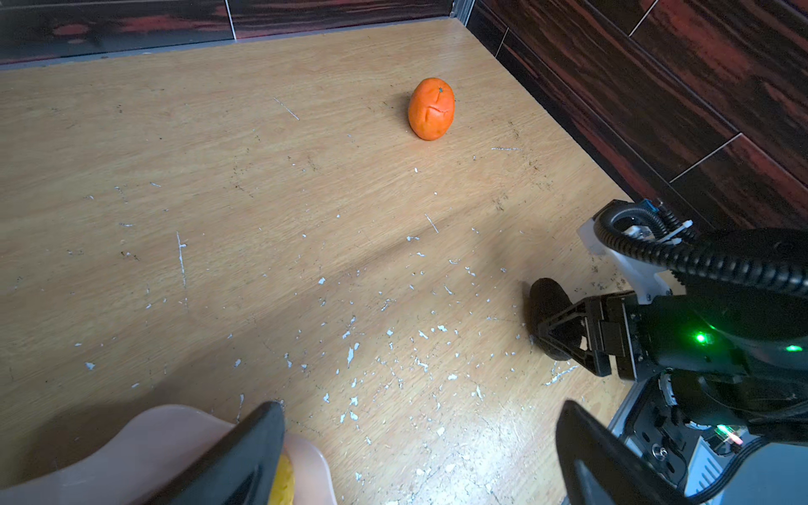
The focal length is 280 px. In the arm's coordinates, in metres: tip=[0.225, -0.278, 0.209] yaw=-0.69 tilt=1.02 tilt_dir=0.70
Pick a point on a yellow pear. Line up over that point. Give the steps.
Yellow pear: at (283, 480)
Where the gripper would land: (348, 422)
Gap right in the picture ≈ -0.043 m
Gap up in the picture ≈ -0.029 m
Picture right, in the arm's axes = (cos(yaw), sin(yaw)) = (cos(-0.69), sin(-0.69)) = (0.771, -0.637)
Picture up, in the arm's axes = (-sin(yaw), cos(yaw)) = (0.637, 0.771)
Move = gap right · picture right + gap up · picture up = -0.043 · (0.771, -0.637) + (-0.029) · (0.637, 0.771) = (-0.052, 0.005) m
New position = tip + move = (0.225, -0.278) + (-0.052, 0.005) = (0.173, -0.273) m
Distance to move = √((-0.052)² + 0.005²) = 0.052 m
Lined up before moving (within 0.02 m)? 0.052 ≥ 0.02, so no
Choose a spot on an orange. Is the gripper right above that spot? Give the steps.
Orange: at (431, 109)
Where the gripper would land: (348, 422)
Gap right in the picture ≈ 0.075 m
Gap up in the picture ≈ 0.361 m
Picture right, in the arm's axes = (cos(yaw), sin(yaw)) = (cos(-0.69), sin(-0.69)) = (0.771, -0.637)
Picture up, in the arm's axes = (-sin(yaw), cos(yaw)) = (0.637, 0.771)
Move = gap right · picture right + gap up · picture up = 0.075 · (0.771, -0.637) + 0.361 · (0.637, 0.771) = (0.288, 0.231) m
New position = tip + move = (0.225, -0.278) + (0.288, 0.231) = (0.513, -0.047) m
Distance to move = √(0.288² + 0.231²) = 0.369 m
Lined up (within 0.02 m)? 0.369 ≥ 0.02, so no
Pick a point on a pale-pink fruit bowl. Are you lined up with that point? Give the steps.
Pale-pink fruit bowl: at (148, 442)
Where the gripper would land: (348, 422)
Gap right in the picture ≈ -0.129 m
Gap up in the picture ≈ -0.010 m
Picture right, in the arm's axes = (cos(yaw), sin(yaw)) = (cos(-0.69), sin(-0.69)) = (0.771, -0.637)
Picture up, in the arm's axes = (-sin(yaw), cos(yaw)) = (0.637, 0.771)
Move = gap right · picture right + gap up · picture up = -0.129 · (0.771, -0.637) + (-0.010) · (0.637, 0.771) = (-0.106, 0.074) m
New position = tip + move = (0.225, -0.278) + (-0.106, 0.074) = (0.119, -0.204) m
Distance to move = √((-0.106)² + 0.074²) = 0.129 m
Lined up (within 0.02 m)? 0.129 ≥ 0.02, so no
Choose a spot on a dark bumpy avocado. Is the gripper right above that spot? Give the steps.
Dark bumpy avocado: at (547, 310)
Where the gripper would land: (348, 422)
Gap right in the picture ≈ 0.217 m
Gap up in the picture ≈ 0.106 m
Picture right, in the arm's axes = (cos(yaw), sin(yaw)) = (cos(-0.69), sin(-0.69)) = (0.771, -0.637)
Picture up, in the arm's axes = (-sin(yaw), cos(yaw)) = (0.637, 0.771)
Move = gap right · picture right + gap up · picture up = 0.217 · (0.771, -0.637) + 0.106 · (0.637, 0.771) = (0.235, -0.057) m
New position = tip + move = (0.225, -0.278) + (0.235, -0.057) = (0.460, -0.335) m
Distance to move = √(0.235² + (-0.057)²) = 0.242 m
Lined up (within 0.02 m)? 0.242 ≥ 0.02, so no
